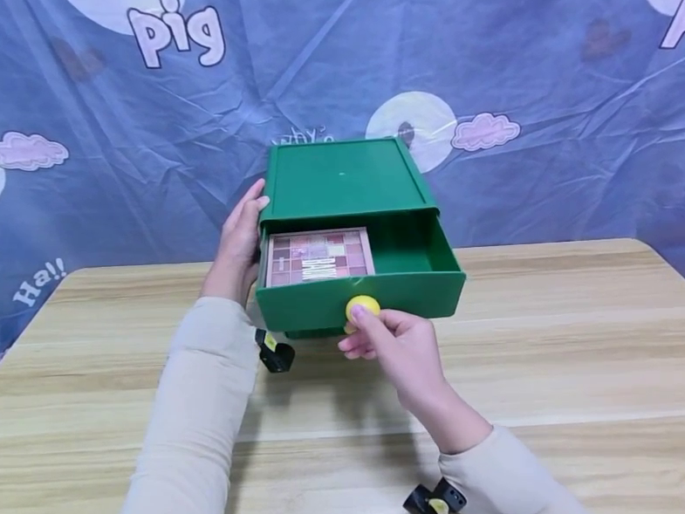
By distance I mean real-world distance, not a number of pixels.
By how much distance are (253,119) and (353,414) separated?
0.436 m

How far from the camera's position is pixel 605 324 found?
1.804ft

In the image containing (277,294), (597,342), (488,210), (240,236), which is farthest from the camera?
(488,210)

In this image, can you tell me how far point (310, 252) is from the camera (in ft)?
1.393

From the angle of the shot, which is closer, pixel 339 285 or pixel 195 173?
pixel 339 285

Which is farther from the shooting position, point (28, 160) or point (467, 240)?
point (467, 240)

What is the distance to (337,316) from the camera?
37.9 cm

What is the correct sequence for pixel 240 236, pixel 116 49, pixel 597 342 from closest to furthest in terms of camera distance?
pixel 240 236 → pixel 116 49 → pixel 597 342

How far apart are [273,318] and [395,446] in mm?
215

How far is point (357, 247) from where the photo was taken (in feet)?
1.410

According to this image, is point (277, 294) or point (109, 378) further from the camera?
point (109, 378)

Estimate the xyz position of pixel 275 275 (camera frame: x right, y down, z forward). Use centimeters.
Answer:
(-6.6, 2.0, 39.9)

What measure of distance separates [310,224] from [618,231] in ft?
1.876

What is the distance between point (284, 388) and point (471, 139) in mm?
456

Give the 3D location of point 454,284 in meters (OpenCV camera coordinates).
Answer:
(0.100, 0.028, 0.362)

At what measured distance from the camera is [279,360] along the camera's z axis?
399 millimetres

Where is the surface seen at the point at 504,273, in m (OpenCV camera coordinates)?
(0.261, 0.030, 0.650)

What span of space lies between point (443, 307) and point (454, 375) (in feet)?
0.565

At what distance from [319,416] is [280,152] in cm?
37.4

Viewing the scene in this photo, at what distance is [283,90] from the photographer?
526 mm

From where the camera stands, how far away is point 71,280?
2.213 feet

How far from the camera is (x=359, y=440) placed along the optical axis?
1.431 ft

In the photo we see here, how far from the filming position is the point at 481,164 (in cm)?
61.5
